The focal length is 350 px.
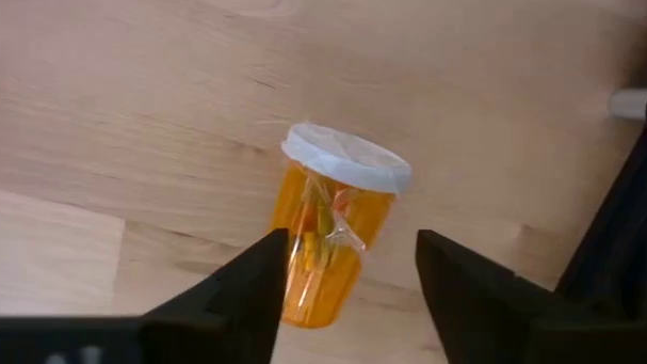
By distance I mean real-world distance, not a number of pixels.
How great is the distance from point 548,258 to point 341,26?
15.5cm

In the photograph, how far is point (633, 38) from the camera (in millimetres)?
148

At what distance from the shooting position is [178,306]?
60 millimetres

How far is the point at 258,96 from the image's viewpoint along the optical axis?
0.473 feet

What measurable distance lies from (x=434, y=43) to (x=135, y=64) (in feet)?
0.40

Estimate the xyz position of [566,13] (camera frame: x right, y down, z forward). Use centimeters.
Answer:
(10.2, -7.0, 14.3)

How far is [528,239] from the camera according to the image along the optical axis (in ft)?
0.57

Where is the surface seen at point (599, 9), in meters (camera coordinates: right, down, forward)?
(0.116, -0.072, 0.143)

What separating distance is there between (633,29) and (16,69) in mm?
254

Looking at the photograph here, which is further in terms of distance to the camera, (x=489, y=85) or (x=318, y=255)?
(x=489, y=85)

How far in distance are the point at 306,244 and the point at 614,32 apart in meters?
0.16

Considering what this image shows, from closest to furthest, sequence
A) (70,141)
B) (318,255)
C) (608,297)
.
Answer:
(318,255) < (70,141) < (608,297)

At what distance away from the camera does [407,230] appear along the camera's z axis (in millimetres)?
167

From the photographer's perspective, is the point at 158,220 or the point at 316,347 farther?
the point at 316,347

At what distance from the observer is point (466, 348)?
7.6 centimetres

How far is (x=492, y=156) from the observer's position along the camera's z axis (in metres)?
0.16

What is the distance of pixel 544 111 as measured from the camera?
0.15 m

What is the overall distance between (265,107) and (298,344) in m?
0.12

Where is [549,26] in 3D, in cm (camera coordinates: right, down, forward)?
(9.5, -6.6, 14.4)

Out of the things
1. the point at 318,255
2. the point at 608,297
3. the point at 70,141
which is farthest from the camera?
the point at 608,297

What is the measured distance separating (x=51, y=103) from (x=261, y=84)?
0.279ft

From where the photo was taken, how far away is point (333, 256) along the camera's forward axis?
126 mm
